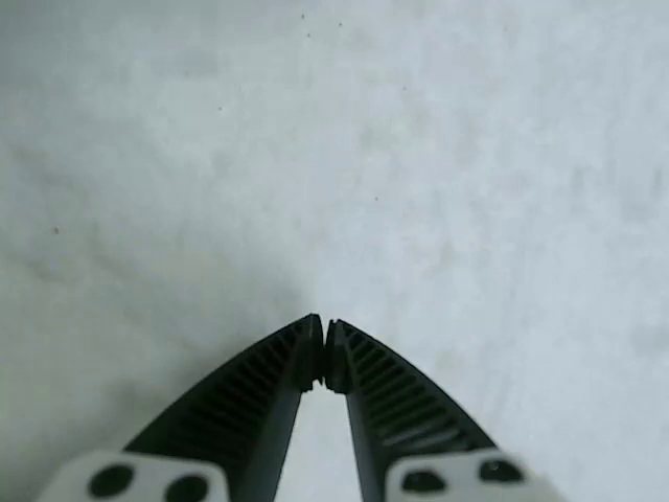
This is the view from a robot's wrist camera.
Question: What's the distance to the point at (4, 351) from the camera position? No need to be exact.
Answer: 13 cm

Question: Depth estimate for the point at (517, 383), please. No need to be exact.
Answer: 17 cm

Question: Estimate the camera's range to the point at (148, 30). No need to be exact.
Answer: 14 cm

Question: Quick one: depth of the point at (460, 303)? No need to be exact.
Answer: 16 cm

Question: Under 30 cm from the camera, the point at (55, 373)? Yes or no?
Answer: yes

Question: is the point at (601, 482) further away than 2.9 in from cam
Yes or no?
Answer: yes

